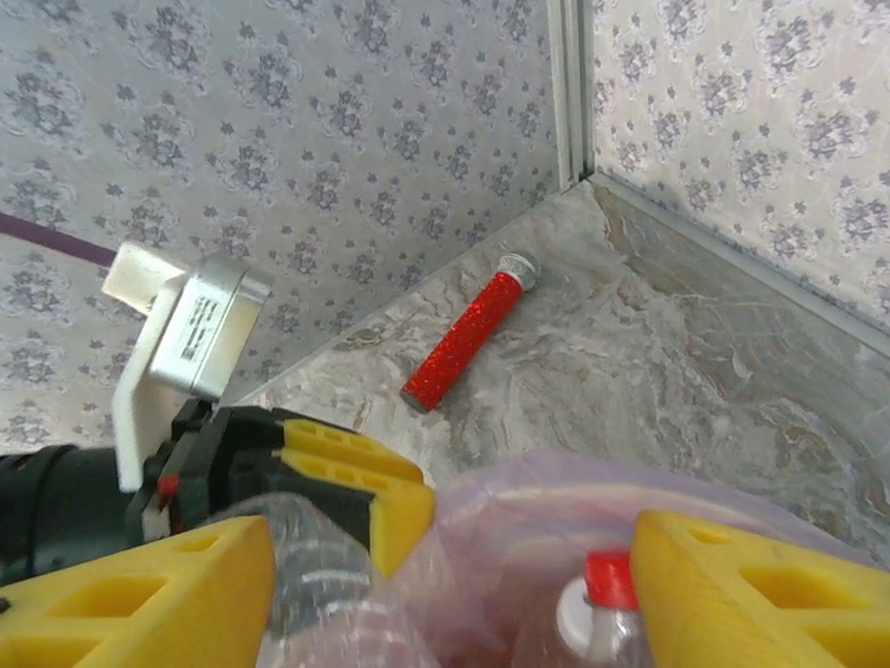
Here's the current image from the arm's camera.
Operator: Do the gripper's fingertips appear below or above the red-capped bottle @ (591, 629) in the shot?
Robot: Above.
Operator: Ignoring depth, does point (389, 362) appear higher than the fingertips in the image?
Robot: Yes.
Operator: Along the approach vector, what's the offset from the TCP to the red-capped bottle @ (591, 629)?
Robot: About 0.079 m.
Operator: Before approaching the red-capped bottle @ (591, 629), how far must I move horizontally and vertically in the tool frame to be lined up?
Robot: Right 0.059 m / down 0.132 m.
